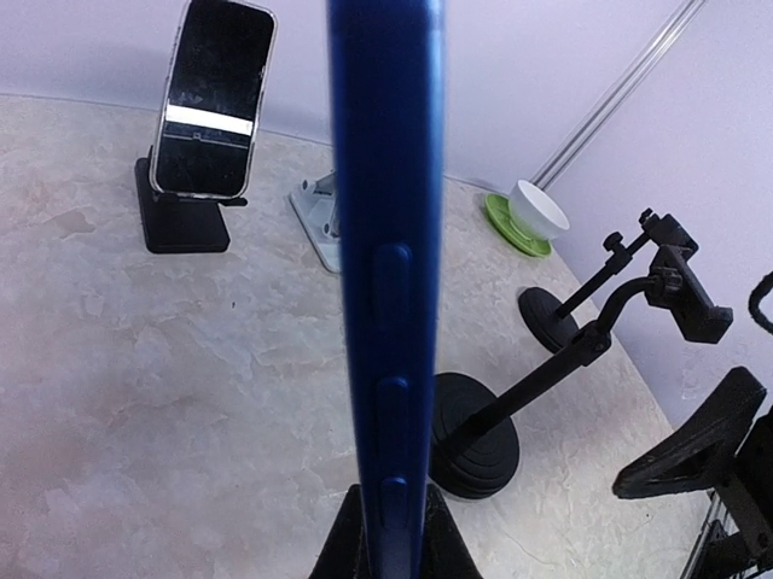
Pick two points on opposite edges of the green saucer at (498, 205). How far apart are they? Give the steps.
Actual span: about 14.1 cm
Opposite edges: (485, 197), (544, 257)
Apparent span = sqrt((544 - 485)^2 + (257 - 197)^2) = 84 px
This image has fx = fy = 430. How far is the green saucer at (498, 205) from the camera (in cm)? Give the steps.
Distance from the camera = focal length * actual span / apparent span = 430 * 14.1 / 84 = 72.2 cm
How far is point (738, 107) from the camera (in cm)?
54.7
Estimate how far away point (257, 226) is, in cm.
37.3
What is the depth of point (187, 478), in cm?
20.5
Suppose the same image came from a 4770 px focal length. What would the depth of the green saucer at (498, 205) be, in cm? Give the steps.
Distance from the camera = focal length * actual span / apparent span = 4770 * 14.1 / 84 = 800.7 cm
